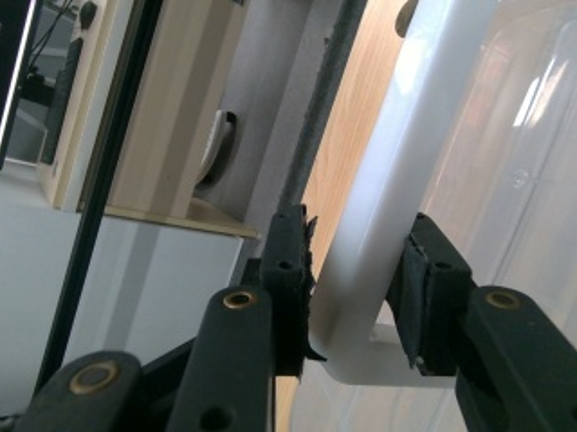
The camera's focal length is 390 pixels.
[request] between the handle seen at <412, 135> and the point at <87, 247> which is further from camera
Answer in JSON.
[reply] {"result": "point at <87, 247>"}
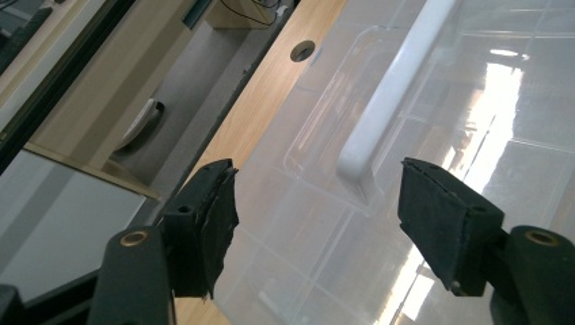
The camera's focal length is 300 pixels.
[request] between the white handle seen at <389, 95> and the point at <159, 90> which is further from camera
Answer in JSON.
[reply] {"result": "point at <159, 90>"}
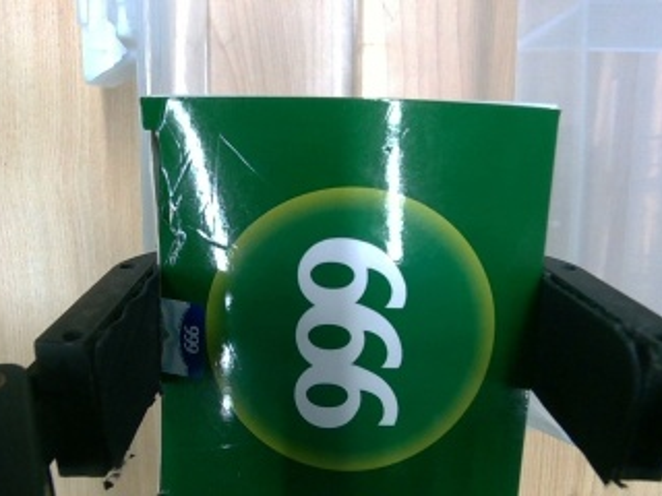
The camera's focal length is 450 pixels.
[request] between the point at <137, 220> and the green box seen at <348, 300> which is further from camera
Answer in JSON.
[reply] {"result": "point at <137, 220>"}
